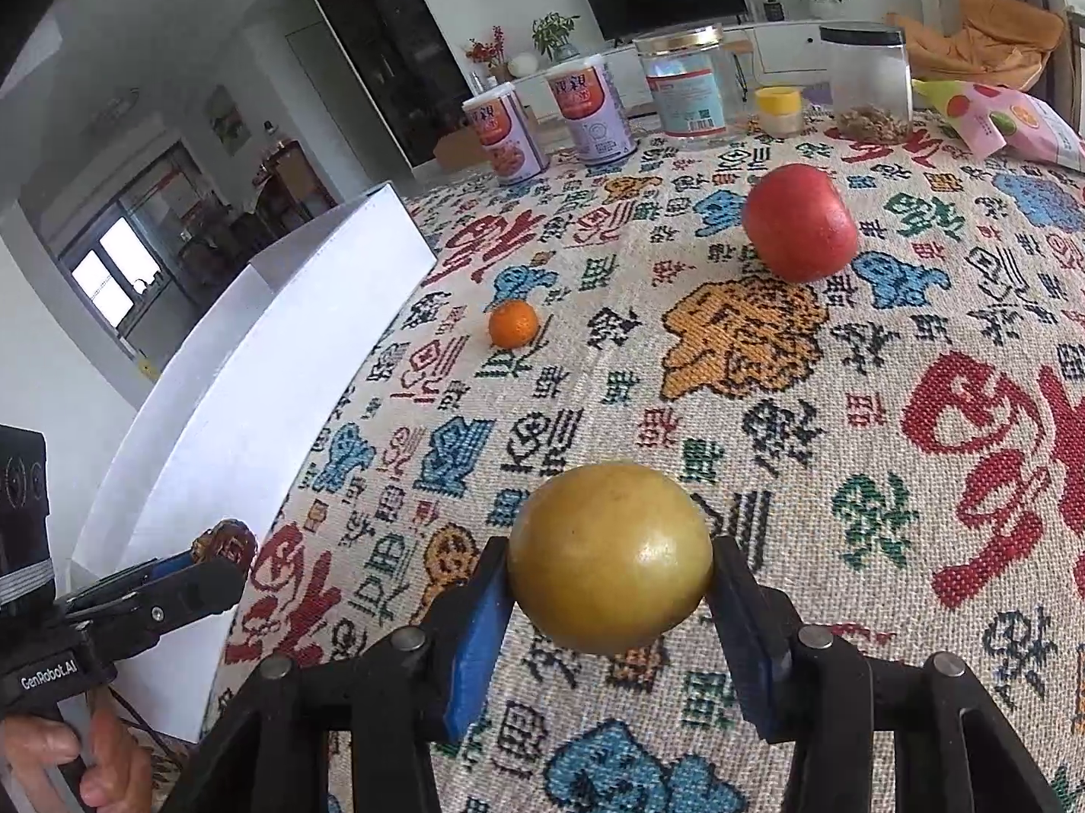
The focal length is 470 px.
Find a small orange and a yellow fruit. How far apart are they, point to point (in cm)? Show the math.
Small orange: at (515, 321), depth ≈ 27.5 cm
Yellow fruit: at (607, 548), depth ≈ 9.1 cm
Offset across the image ≈ 10.5 cm
Depth offset = 27.5 - 9.1 = 18.4 cm
Total distance = √(offset across the image² + depth offset²) = √(10.5² + 18.4²) = 21.2 cm
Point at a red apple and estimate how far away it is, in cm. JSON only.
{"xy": [798, 221], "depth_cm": 20.3}
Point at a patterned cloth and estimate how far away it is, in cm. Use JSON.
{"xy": [954, 441], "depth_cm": 15.8}
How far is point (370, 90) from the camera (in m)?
2.393
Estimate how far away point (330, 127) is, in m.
3.106
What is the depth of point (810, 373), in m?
0.205
